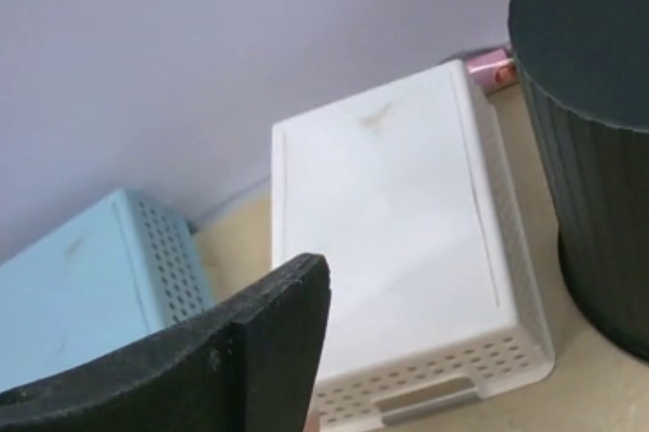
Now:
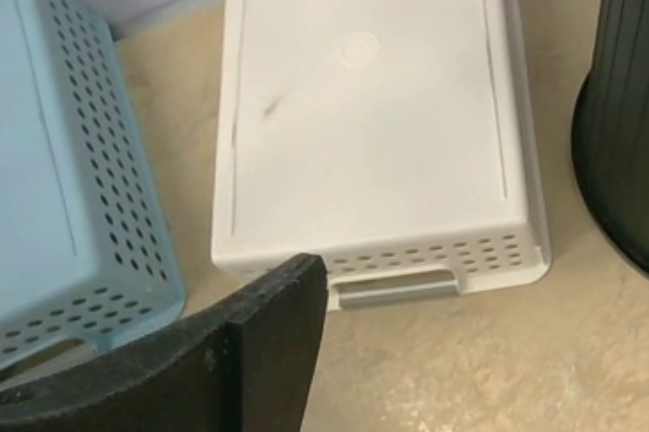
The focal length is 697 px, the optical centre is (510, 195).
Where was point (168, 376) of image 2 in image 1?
on the gripper
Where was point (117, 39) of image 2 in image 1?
[193, 233]
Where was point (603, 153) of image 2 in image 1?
[573, 258]
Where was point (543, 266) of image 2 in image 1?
[548, 364]
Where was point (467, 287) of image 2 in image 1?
[487, 392]
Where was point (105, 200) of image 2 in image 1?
hidden
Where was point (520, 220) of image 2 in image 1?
[513, 322]
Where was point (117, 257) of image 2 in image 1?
hidden
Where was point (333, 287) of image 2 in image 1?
[374, 407]
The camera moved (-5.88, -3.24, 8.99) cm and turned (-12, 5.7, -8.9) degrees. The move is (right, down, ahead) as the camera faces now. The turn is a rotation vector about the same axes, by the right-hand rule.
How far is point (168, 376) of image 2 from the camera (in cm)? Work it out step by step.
Same point in image 1: it moves with the camera, so can't triangulate
Estimated depth ≈ 8.4 cm
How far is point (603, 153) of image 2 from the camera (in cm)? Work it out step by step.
Same point in image 1: (573, 258)
Lens distortion: small
Corrected for the turn = (573, 258) rotated by (12, -5.7, 8.9) degrees = (504, 116)
Shift in x = 504 - 603 = -99 px
Pixels from centre = 504 - 510 = -6 px
Depth = (focal length · move right - pixels from centre · move ahead) / shift = (697 · (-5.88) - (-6) · 8.99) / (-99) = (-4098.36 - (-53.94)) / (-99) = -4044.42 / (-99) = 40.9 cm
